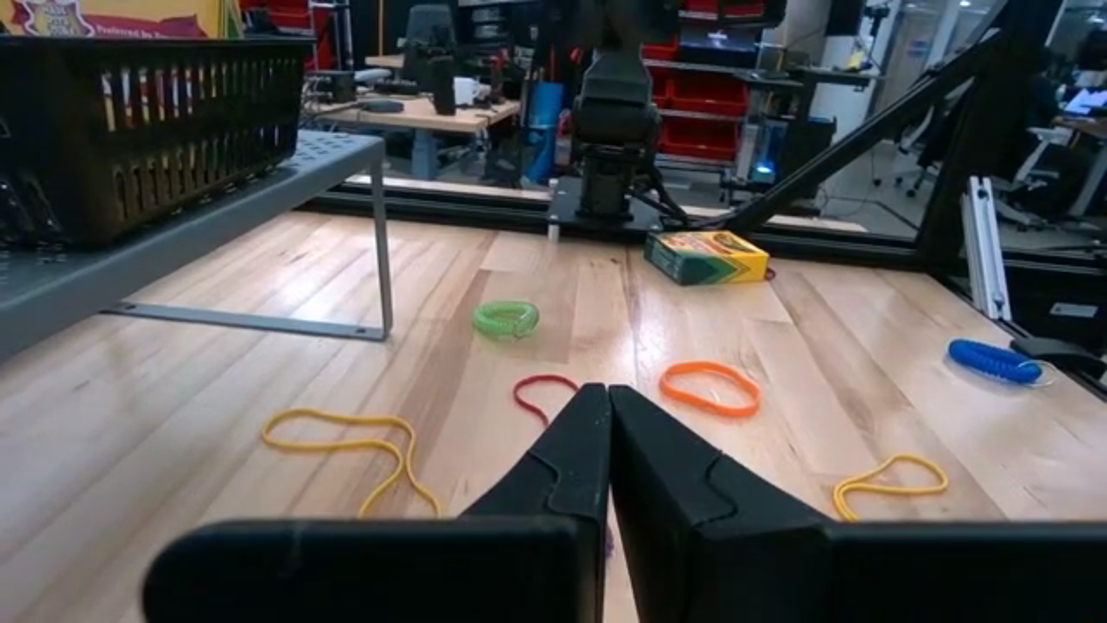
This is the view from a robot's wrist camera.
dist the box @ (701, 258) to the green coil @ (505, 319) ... 8.1 inches.
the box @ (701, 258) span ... 4.5 inches.
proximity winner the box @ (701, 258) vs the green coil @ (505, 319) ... The green coil.
